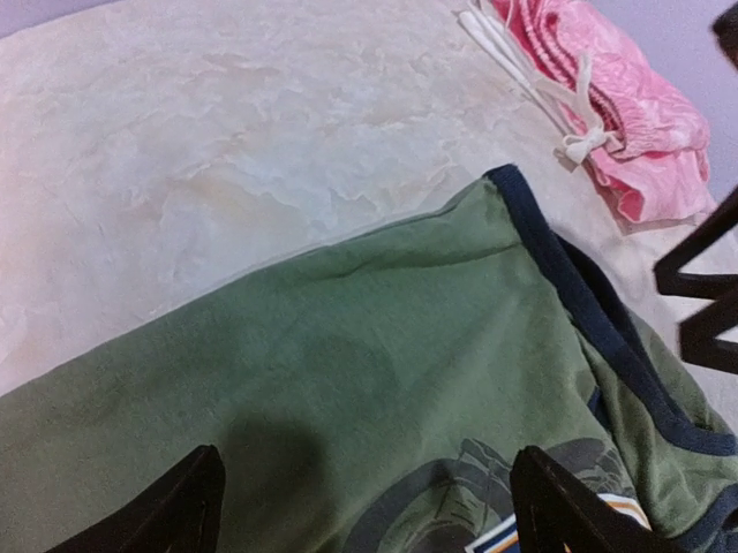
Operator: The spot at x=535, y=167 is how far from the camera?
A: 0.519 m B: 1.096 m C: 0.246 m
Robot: C: 0.246 m
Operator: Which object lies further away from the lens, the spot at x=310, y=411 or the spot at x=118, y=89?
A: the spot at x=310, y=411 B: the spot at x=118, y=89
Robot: B: the spot at x=118, y=89
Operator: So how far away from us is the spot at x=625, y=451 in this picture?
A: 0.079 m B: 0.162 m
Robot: B: 0.162 m
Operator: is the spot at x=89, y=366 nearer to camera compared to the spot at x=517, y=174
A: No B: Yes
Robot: B: Yes
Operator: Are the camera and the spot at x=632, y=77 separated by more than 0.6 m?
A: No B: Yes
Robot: A: No
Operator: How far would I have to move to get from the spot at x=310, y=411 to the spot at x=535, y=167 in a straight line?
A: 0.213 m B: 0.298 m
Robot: A: 0.213 m
